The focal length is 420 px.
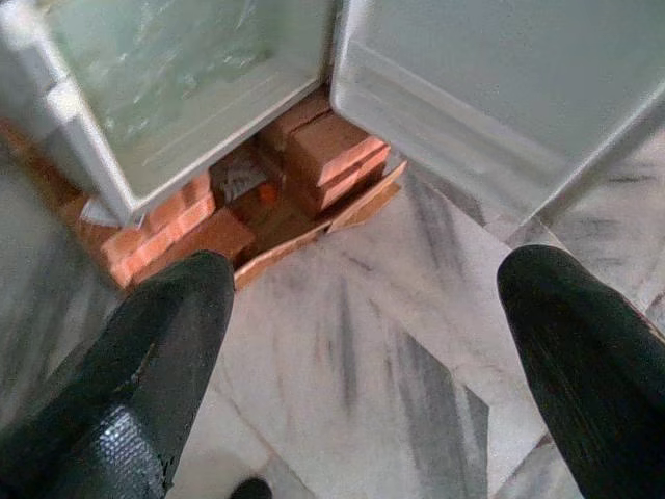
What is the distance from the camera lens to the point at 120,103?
551 mm

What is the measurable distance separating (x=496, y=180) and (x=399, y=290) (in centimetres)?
33.2

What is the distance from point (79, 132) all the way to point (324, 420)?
575 mm

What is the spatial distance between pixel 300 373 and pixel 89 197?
17.71 inches

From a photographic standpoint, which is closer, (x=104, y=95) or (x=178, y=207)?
(x=104, y=95)

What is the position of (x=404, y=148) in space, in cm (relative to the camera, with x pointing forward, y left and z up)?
(66.9, -11.4, 15.4)

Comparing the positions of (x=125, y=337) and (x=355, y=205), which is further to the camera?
(x=355, y=205)

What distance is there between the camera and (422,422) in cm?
75.7

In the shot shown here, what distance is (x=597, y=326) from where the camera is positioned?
0.222 ft

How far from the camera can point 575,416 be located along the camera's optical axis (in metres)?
0.073

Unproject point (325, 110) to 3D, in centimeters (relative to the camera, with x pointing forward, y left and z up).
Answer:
(76.8, 1.2, 24.4)

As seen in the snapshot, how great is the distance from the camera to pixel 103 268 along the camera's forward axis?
738 mm

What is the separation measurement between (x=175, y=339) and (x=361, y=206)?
83.1 centimetres

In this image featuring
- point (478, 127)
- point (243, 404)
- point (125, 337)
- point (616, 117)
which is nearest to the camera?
point (125, 337)

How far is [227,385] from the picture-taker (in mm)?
740

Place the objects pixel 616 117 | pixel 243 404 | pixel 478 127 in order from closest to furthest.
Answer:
1. pixel 616 117
2. pixel 478 127
3. pixel 243 404

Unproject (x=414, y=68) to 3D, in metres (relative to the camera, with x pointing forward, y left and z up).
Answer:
(0.588, -0.114, 0.247)

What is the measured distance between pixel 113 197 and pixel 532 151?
1.794 ft

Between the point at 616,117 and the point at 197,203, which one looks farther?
the point at 197,203

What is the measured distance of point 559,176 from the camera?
55.3 centimetres

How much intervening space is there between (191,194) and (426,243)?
497 millimetres

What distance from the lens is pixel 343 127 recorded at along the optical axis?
780 millimetres

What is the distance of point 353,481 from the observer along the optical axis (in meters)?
0.700
